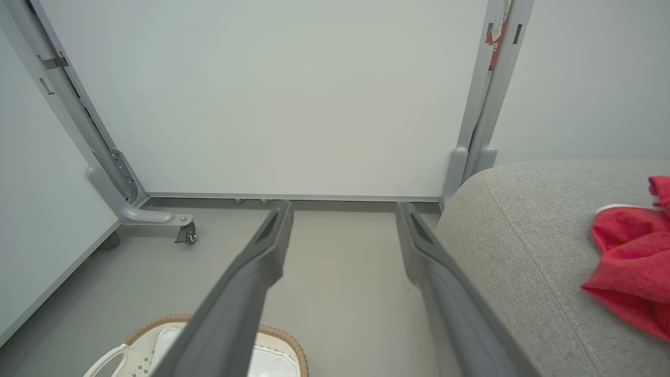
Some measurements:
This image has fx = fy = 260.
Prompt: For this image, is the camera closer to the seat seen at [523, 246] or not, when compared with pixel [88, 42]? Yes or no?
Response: Yes

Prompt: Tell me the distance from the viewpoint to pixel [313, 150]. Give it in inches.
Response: 26.7 in or so.

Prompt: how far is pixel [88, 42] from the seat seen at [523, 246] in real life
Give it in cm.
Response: That's roughly 91.3 cm.

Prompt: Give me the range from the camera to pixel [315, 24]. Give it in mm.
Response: That's 512 mm.

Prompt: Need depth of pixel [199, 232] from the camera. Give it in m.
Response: It's about 0.776 m away.

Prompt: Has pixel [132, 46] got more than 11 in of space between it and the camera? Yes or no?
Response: Yes

